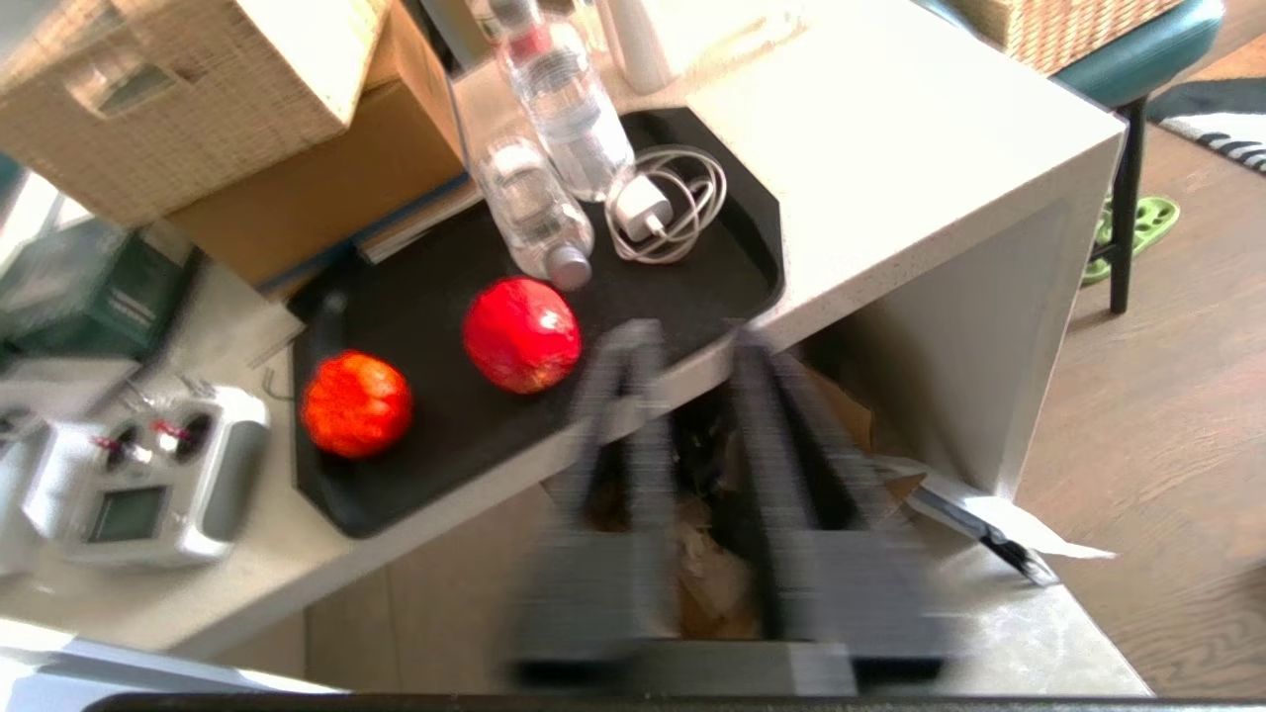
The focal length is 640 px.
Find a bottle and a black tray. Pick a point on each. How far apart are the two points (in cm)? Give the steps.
Bottle: pixel (556, 82), depth ~ 49.4 cm
Black tray: pixel (384, 310), depth ~ 63.4 cm
Offset in the image plane ~ 25.1 cm
Depth offset = 63.4 - 49.4 = 14.0 cm
Straight-line distance = sqrt(offset in the image plane**2 + depth offset**2) = sqrt(25.1**2 + 14.0**2) = 28.7 cm
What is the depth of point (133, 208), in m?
0.584
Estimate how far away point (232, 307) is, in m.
0.741
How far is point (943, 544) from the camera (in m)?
1.113
